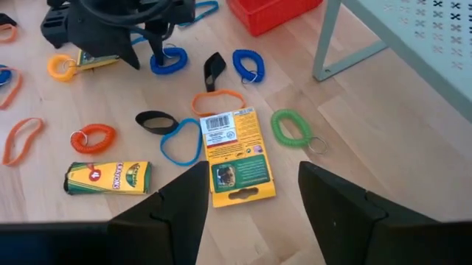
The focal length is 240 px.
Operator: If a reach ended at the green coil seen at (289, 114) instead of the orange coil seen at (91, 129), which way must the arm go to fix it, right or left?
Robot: left
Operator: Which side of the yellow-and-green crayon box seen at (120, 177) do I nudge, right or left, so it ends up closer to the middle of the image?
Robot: left
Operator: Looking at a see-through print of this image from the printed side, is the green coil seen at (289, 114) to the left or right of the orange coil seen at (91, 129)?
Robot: right
